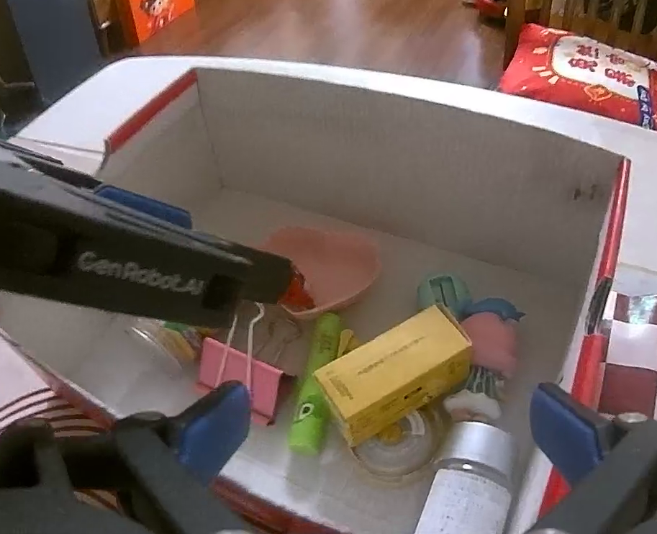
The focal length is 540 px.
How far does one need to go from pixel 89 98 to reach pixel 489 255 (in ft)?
1.576

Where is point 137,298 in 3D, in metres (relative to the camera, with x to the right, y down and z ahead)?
(-0.043, 0.007, 0.114)

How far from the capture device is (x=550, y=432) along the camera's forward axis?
10.7cm

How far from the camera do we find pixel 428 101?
0.909 feet

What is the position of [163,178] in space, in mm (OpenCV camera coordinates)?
(-110, -58, 341)

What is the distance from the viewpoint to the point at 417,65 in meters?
2.010

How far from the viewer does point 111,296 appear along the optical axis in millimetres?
109

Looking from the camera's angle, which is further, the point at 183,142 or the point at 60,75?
the point at 60,75

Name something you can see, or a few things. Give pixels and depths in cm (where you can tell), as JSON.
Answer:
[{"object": "highlighter", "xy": [314, 386]}, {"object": "bottle", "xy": [468, 480], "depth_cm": 20.8}, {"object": "box", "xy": [404, 133], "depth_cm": 29.8}, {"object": "yellow carton", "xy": [396, 375], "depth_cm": 23.6}, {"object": "tape roll", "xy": [404, 439], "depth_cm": 24.9}, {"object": "binder clip", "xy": [242, 371]}]

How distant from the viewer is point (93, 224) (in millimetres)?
99

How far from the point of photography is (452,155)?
0.290m

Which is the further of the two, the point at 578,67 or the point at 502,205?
the point at 578,67

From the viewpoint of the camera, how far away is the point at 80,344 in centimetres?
31.1

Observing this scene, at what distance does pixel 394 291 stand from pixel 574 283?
11.2 centimetres

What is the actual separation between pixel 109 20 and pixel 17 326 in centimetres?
255.7

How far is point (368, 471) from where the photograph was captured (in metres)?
0.251

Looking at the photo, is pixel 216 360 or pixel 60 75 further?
pixel 60 75

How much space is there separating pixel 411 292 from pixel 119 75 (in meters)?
0.471
